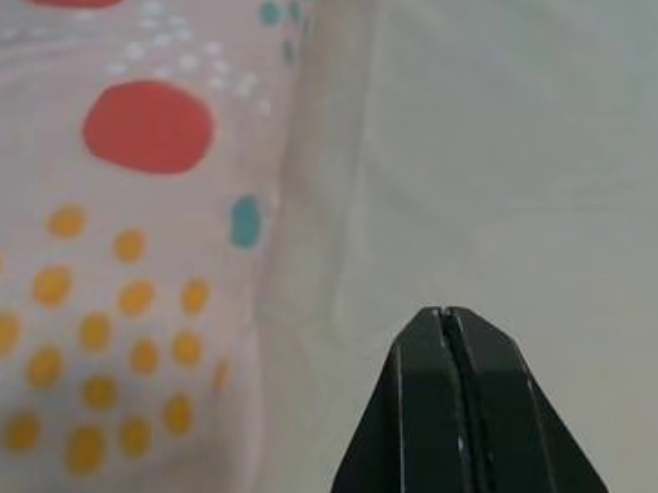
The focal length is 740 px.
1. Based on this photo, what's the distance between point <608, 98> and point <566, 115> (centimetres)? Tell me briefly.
Just about 3.0 cm.
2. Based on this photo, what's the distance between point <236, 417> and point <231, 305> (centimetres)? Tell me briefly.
Just about 5.0 cm.
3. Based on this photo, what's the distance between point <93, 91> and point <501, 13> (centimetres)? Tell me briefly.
Just about 29.0 cm.
